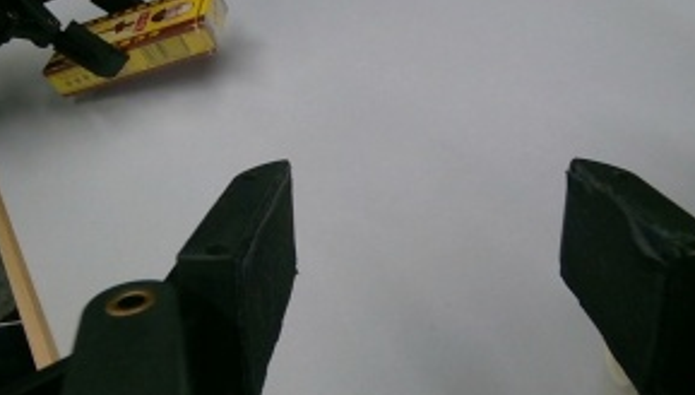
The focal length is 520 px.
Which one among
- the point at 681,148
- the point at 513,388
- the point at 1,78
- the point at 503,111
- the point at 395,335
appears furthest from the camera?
the point at 1,78

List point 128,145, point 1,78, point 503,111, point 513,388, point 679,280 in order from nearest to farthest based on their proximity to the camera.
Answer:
1. point 679,280
2. point 513,388
3. point 503,111
4. point 128,145
5. point 1,78

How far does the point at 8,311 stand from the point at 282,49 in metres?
1.040

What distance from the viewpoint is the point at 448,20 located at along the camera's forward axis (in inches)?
15.22

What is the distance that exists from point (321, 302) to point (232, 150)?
0.126 m

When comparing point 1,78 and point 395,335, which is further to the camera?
point 1,78

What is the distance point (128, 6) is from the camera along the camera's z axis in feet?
1.278

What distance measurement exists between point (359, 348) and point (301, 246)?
6.5cm

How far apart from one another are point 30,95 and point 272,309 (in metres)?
0.409

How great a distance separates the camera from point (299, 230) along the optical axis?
0.285 meters

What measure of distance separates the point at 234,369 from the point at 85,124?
0.352m

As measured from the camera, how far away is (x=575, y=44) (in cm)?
34.5

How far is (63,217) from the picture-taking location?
32.1 cm

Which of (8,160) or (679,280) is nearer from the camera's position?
(679,280)

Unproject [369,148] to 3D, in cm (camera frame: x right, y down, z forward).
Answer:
(1.4, -3.0, 31.5)

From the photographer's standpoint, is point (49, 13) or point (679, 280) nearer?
point (679, 280)

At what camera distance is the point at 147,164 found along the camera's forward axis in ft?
1.108

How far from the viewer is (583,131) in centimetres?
29.4

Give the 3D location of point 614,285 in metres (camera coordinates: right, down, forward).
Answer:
(0.043, 0.014, 0.082)

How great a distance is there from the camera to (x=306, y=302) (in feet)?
0.845

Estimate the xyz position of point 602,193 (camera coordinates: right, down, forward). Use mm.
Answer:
(43, -1, 84)

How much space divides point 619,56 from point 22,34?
376mm

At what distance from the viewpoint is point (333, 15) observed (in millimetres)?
416
